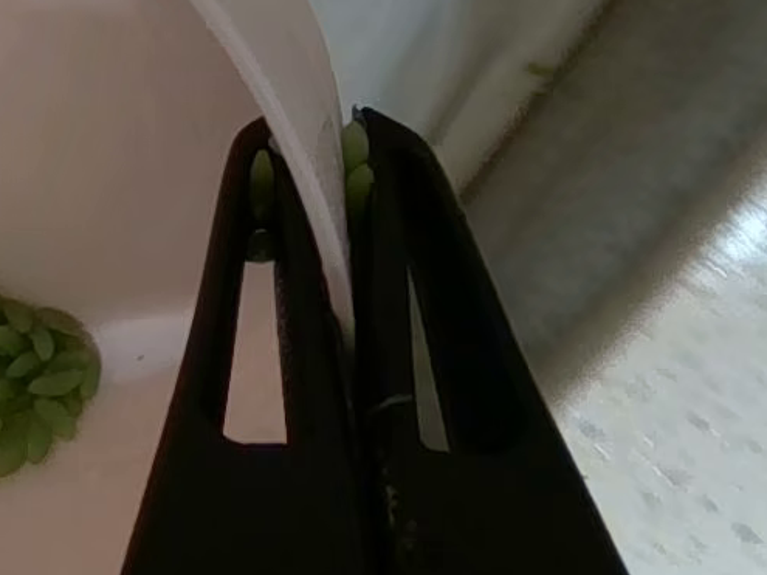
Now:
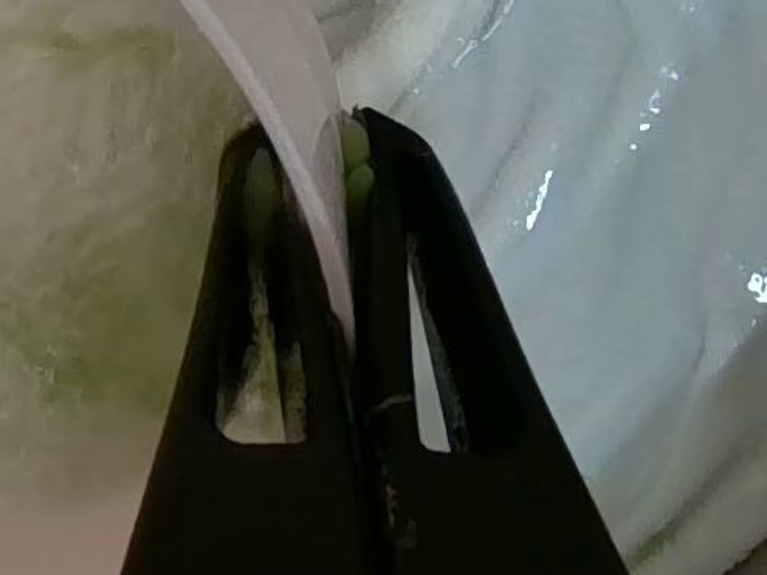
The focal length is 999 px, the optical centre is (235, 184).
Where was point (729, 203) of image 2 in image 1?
out of view
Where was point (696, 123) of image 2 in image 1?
out of view
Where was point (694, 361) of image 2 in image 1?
out of view
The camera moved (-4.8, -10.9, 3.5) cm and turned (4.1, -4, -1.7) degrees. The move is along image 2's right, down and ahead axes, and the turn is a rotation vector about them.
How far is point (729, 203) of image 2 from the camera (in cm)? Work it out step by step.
Match in image 1: out of view, so can't triangulate
Depth by eye: about 31.6 cm
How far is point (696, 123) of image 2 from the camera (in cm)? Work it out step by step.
Match in image 1: out of view, so can't triangulate
Depth by eye: about 31.5 cm
